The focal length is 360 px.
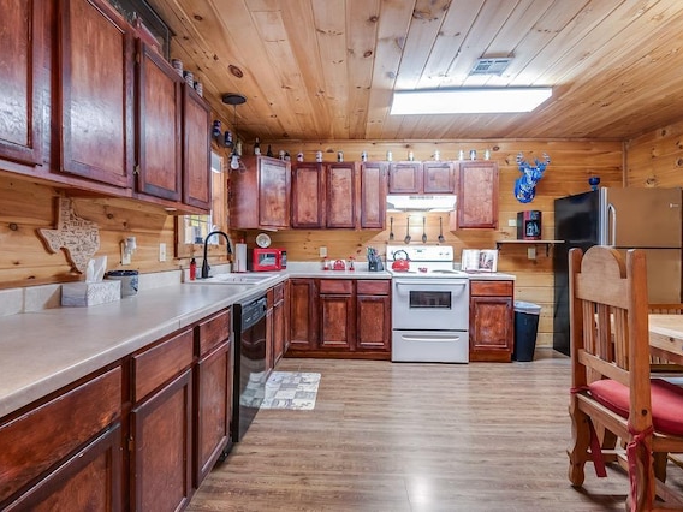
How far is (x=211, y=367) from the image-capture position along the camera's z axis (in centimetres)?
165

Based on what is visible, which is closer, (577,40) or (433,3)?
(433,3)

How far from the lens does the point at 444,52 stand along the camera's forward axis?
2399 millimetres

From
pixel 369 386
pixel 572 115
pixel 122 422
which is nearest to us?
pixel 122 422

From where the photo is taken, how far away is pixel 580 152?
436 cm

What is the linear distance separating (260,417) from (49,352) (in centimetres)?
180

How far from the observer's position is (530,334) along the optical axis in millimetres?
3836

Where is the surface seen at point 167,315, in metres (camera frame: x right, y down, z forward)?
(-0.67, 0.23, 1.36)

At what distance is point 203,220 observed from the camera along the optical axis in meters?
3.15

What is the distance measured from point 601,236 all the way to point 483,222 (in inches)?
41.1

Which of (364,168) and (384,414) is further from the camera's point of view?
(364,168)

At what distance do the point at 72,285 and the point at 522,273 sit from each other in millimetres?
4351

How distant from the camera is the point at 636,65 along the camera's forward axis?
8.69 ft

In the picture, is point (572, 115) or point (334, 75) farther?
point (572, 115)

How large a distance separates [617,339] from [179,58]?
2.89m

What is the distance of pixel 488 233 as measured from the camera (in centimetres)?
434

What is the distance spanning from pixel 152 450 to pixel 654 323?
2282 mm

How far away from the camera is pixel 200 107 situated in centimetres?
226

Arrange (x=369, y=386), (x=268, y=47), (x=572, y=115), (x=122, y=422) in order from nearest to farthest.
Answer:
(x=122, y=422) < (x=268, y=47) < (x=369, y=386) < (x=572, y=115)

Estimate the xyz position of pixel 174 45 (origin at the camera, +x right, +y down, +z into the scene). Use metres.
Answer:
(-1.06, -1.34, 2.25)

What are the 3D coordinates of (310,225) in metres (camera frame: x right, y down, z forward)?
(-0.36, -0.35, 4.10)

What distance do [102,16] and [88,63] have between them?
0.80 ft

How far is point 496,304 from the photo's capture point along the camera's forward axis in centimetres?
378
